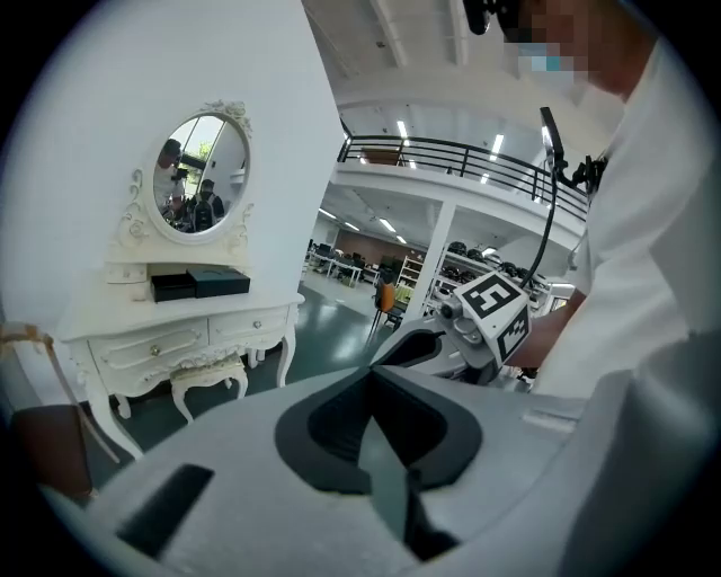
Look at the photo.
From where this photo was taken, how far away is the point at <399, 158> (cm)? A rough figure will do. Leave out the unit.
301

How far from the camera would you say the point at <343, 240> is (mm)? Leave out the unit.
6515

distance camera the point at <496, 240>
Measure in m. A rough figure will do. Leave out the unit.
3.29

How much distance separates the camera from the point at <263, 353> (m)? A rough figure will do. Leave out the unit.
1.36

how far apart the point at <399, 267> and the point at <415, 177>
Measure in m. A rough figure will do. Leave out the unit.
3.81

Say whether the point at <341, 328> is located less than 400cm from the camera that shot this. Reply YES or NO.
YES

